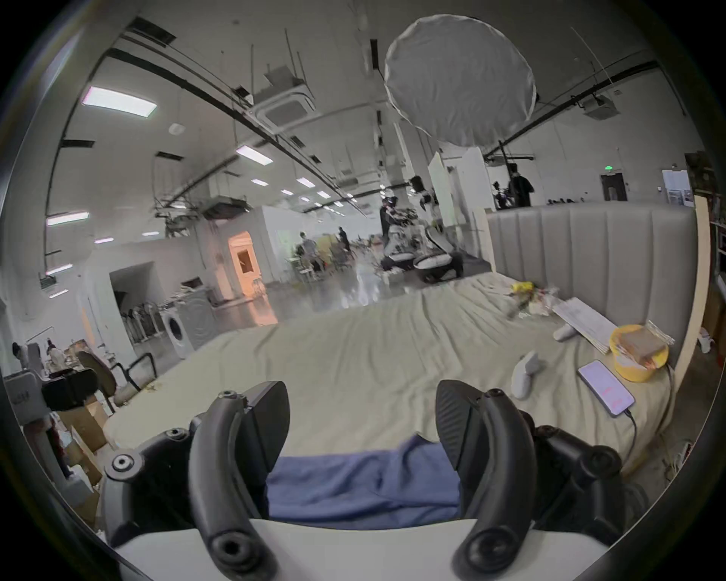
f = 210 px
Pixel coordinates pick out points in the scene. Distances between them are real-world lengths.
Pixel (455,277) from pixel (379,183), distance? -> 5.87m
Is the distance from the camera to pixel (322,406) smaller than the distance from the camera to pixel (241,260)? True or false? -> True
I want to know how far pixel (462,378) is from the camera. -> 0.46m
